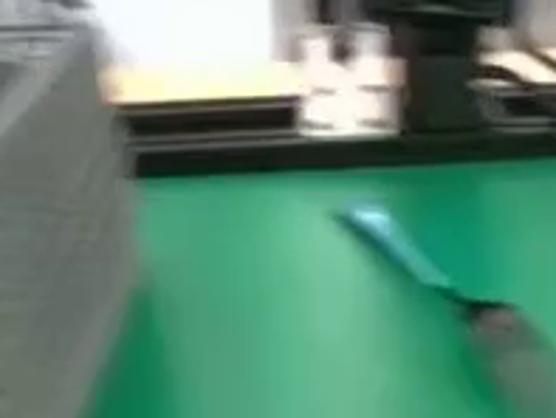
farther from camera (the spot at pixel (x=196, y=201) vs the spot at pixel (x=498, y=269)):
The spot at pixel (x=196, y=201)
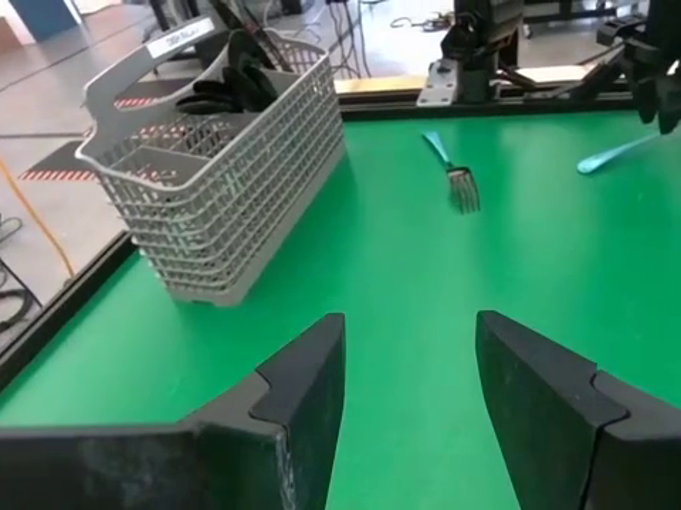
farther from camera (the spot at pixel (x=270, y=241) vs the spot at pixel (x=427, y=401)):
The spot at pixel (x=270, y=241)
